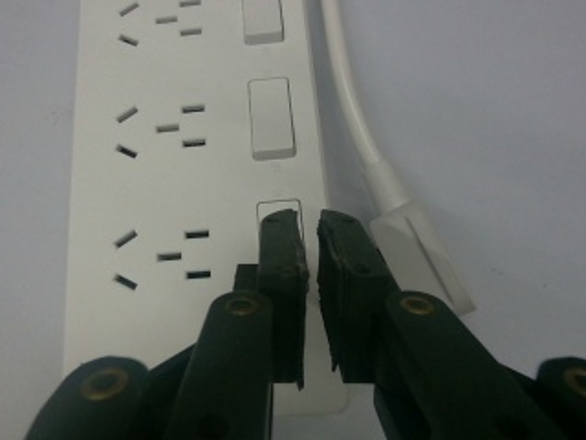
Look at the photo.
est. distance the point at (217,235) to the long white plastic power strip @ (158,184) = 27 mm
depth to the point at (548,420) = 49 mm
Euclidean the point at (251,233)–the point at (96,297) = 53 mm
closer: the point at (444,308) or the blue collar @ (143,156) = no blue collar in view
